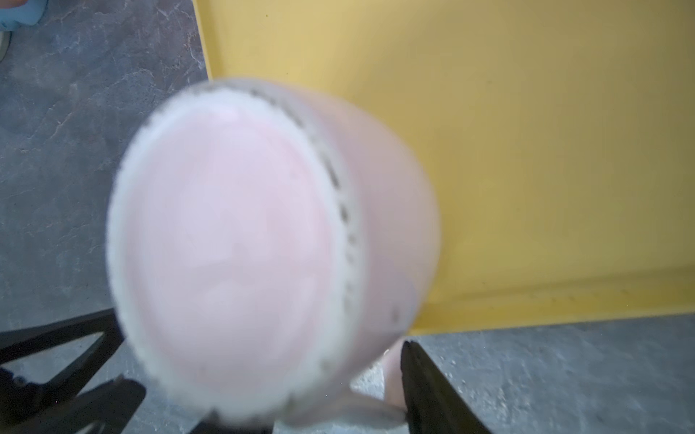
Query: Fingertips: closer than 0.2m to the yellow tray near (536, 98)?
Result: Yes.
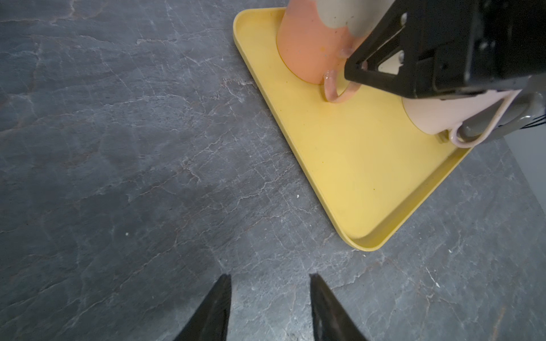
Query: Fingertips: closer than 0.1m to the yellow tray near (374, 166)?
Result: No.
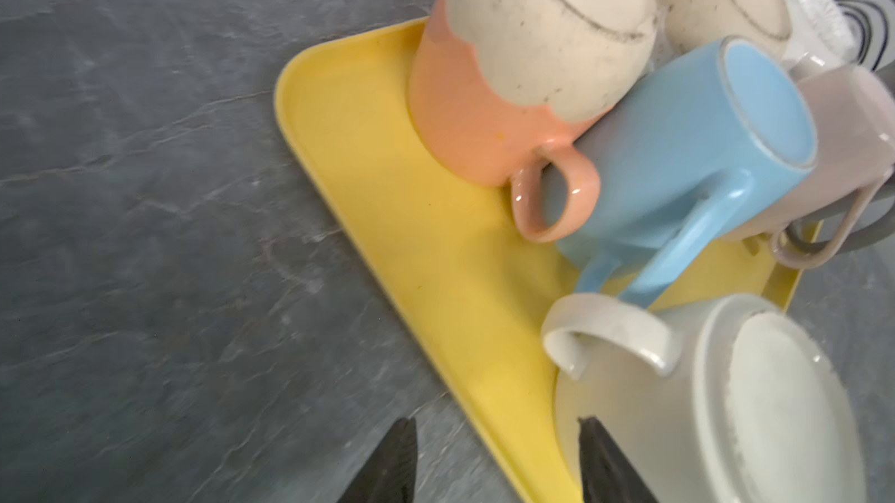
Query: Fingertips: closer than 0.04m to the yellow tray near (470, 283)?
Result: No.
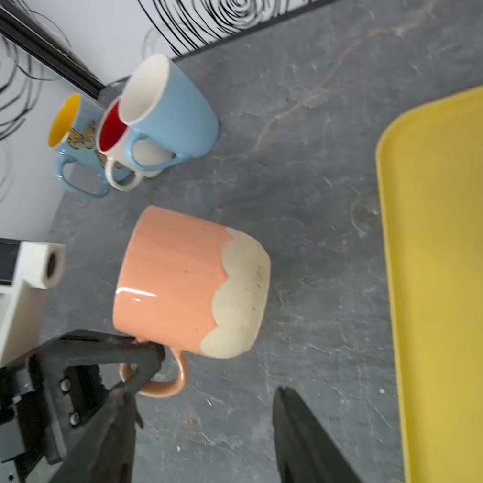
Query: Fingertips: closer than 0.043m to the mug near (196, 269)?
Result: No.
